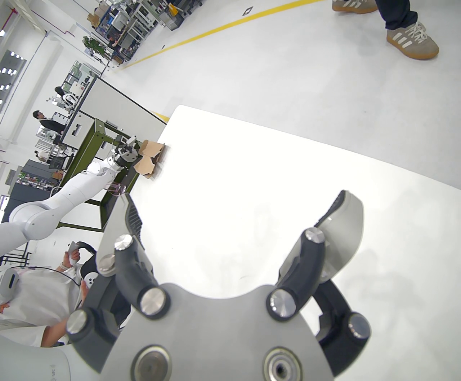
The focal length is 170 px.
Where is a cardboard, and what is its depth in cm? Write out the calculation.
Location: (151, 150)
Edge pixels: (141, 174), (154, 142)
Size in the image = sqrt((154 - 141)^2 + (174 - 142)^2) = 35 px
True size ≈ 14.4 cm
Depth = focal length * true size / size in the image = 170 * 14.4 / 35 = 69.9 cm
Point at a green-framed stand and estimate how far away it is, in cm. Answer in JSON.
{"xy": [96, 136], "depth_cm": 87.9}
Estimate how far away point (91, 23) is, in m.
3.920
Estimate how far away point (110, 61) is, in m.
4.685
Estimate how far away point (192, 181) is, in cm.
52.2
